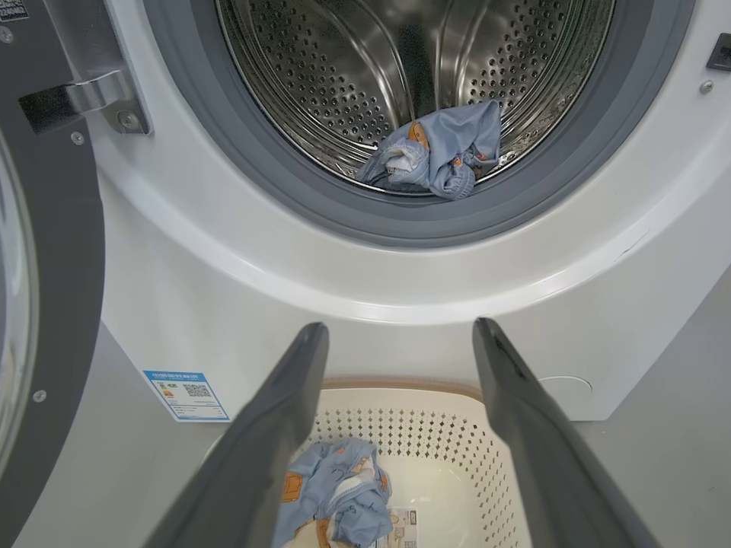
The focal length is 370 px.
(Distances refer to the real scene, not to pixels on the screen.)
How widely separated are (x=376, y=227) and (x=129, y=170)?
17.9cm

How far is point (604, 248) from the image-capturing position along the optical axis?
0.956 ft

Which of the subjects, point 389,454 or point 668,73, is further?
point 389,454

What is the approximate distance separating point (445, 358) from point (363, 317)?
10.4cm

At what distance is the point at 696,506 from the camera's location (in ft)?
1.286

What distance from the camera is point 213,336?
1.215ft

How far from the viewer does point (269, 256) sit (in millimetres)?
325

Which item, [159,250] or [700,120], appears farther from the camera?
[159,250]

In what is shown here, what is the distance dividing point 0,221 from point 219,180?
0.126 metres

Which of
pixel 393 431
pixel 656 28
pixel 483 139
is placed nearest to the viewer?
pixel 656 28

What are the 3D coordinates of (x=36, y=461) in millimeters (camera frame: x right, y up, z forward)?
(-183, -104, 222)

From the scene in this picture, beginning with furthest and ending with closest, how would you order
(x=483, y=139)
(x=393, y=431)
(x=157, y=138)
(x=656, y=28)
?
(x=393, y=431)
(x=483, y=139)
(x=157, y=138)
(x=656, y=28)

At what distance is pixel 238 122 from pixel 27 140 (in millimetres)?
108

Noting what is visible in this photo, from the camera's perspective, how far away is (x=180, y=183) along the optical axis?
284 mm

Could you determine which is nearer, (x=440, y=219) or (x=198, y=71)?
(x=198, y=71)

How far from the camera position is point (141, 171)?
0.912 ft

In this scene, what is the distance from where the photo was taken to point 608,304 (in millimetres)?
323

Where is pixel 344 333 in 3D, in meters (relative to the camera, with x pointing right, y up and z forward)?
(-0.020, -0.058, 0.365)

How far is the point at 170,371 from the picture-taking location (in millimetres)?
412

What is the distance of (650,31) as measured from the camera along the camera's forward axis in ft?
0.656

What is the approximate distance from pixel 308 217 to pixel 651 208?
0.270 m

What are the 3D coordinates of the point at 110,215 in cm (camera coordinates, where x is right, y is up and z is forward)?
(-18.3, 4.2, 28.7)

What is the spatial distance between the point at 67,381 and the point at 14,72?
165 mm
